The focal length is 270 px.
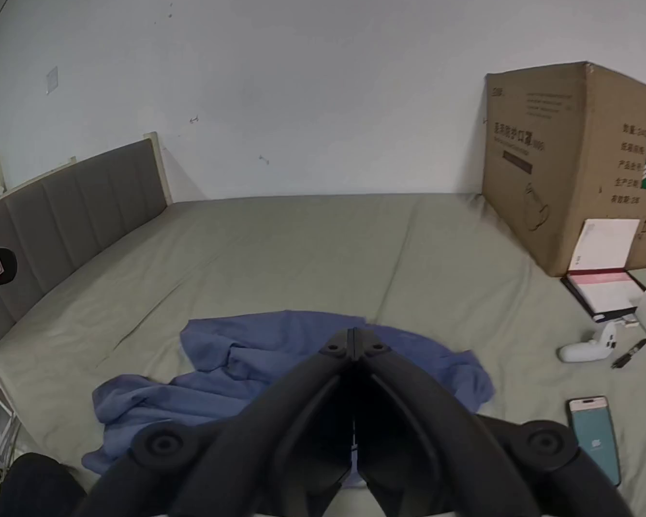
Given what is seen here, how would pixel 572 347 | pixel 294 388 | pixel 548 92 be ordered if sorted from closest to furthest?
pixel 294 388, pixel 572 347, pixel 548 92

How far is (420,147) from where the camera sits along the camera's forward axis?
953 millimetres

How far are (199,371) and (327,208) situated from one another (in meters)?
0.71

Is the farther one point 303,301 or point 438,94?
point 438,94

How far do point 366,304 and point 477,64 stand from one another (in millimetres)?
957

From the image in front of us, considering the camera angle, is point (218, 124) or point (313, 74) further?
point (218, 124)

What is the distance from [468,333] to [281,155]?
37.73 inches

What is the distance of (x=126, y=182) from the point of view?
98.1cm

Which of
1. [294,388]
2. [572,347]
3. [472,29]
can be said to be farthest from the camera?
[472,29]

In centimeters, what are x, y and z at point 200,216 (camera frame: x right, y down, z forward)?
(-50.8, -16.0, 106.3)

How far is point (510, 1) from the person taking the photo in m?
0.53

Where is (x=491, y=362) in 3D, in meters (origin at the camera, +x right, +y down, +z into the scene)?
(0.263, 0.178, 0.370)

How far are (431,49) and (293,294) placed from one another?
0.96 m

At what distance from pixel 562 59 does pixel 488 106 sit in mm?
429

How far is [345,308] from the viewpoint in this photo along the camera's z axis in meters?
0.53

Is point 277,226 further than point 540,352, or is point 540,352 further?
point 277,226

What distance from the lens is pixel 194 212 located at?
1119 millimetres

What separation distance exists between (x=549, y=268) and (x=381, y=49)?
90.8 centimetres

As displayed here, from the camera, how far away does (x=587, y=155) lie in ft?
1.13

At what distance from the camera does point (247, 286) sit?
0.63m

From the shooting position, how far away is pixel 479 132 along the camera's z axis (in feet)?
2.86

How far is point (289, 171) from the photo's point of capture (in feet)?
3.64

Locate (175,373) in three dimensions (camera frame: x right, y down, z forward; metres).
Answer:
(-0.261, 0.208, 0.423)
